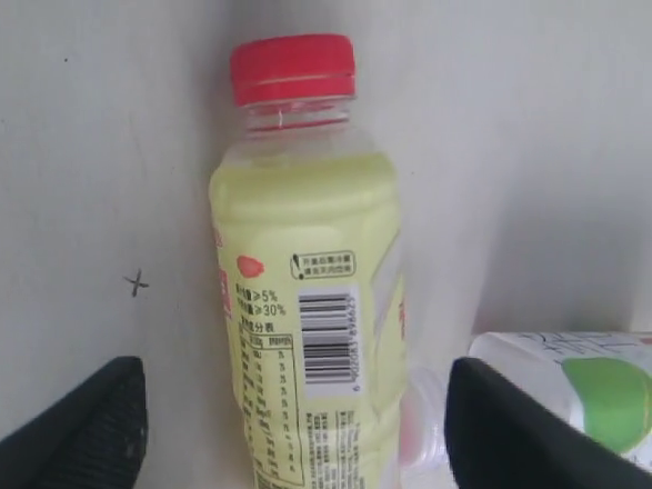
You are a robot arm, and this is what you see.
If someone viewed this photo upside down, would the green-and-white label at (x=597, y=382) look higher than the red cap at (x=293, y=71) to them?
Yes.

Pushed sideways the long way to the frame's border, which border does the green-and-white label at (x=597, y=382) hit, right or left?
Left.

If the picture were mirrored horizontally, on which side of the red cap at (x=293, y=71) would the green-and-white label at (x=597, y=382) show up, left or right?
Left.

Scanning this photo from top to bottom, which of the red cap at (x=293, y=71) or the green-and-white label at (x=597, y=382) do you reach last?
The green-and-white label.

